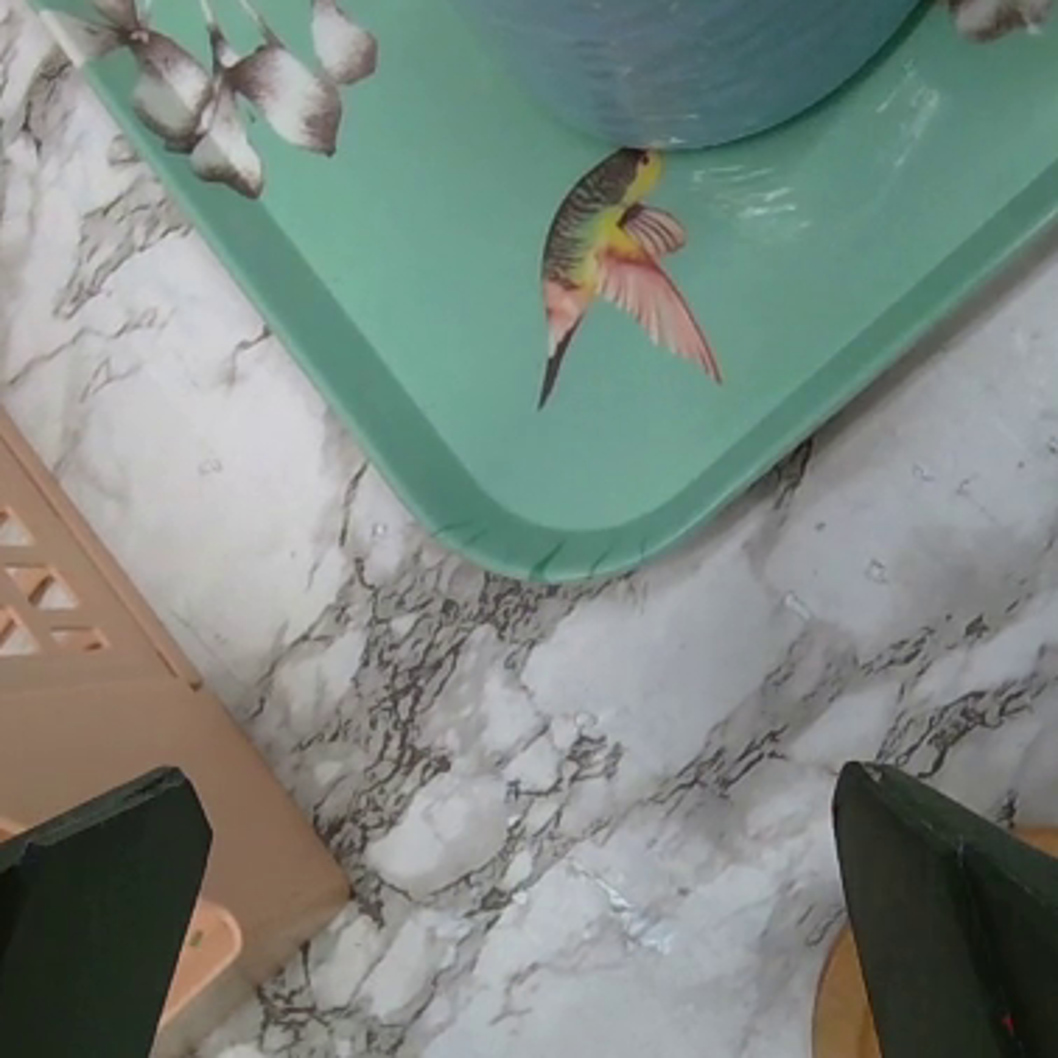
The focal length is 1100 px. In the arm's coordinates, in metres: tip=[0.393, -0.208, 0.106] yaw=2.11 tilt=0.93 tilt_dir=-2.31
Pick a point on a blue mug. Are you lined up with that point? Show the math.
Blue mug: at (656, 57)
Going straight down, the gripper lands at: (689, 739)
Error right in the picture ≈ 0.008 m, ignoring height (the point only appears left of the landing spot because of the viewpoint)
Error up in the picture ≈ 0.119 m
Picture right, in the arm's axes = (cos(yaw), sin(yaw)) = (cos(2.11), sin(2.11)) = (-0.513, 0.858)
Picture up, in the arm's axes = (-sin(yaw), cos(yaw)) = (-0.858, -0.513)
Move = error right * picture right + error up * picture up = 0.008 * (-0.513, 0.858) + 0.119 * (-0.858, -0.513) = (-0.106, -0.054) m
Target = tip + move = (0.393, -0.208) + (-0.106, -0.054) = (0.287, -0.262) m
Distance to move = sqrt((-0.106)^2 + (-0.054)^2) = 0.119 m
Lined up (within 0.02 m)? 0.119 >= 0.02, so no
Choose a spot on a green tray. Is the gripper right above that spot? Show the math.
Green tray: at (849, 225)
Going straight down, the gripper lands at: (689, 739)
Error right in the picture ≈ 0.035 m
Error up in the picture ≈ 0.100 m
Picture right, in the arm's axes = (cos(yaw), sin(yaw)) = (cos(2.11), sin(2.11)) = (-0.513, 0.858)
Picture up, in the arm's axes = (-sin(yaw), cos(yaw)) = (-0.858, -0.513)
Move = error right * picture right + error up * picture up = 0.035 * (-0.513, 0.858) + 0.100 * (-0.858, -0.513) = (-0.104, -0.021) m
Target = tip + move = (0.393, -0.208) + (-0.104, -0.021) = (0.289, -0.229) m
Distance to move = sqrt((-0.104)^2 + (-0.021)^2) = 0.106 m
Lined up (within 0.02 m)? 0.106 >= 0.02, so no
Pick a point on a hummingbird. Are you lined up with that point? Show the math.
Hummingbird: at (605, 247)
Going straight down, the gripper lands at: (689, 739)
Error right in the picture ≈ -0.014 m
Error up in the picture ≈ 0.103 m
Picture right, in the arm's axes = (cos(yaw), sin(yaw)) = (cos(2.11), sin(2.11)) = (-0.513, 0.858)
Picture up, in the arm's axes = (-sin(yaw), cos(yaw)) = (-0.858, -0.513)
Move = error right * picture right + error up * picture up = -0.014 * (-0.513, 0.858) + 0.103 * (-0.858, -0.513) = (-0.081, -0.065) m
Target = tip + move = (0.393, -0.208) + (-0.081, -0.065) = (0.312, -0.273) m
Distance to move = sqrt((-0.081)^2 + (-0.065)^2) = 0.104 m
Lined up (within 0.02 m)? 0.104 >= 0.02, so no
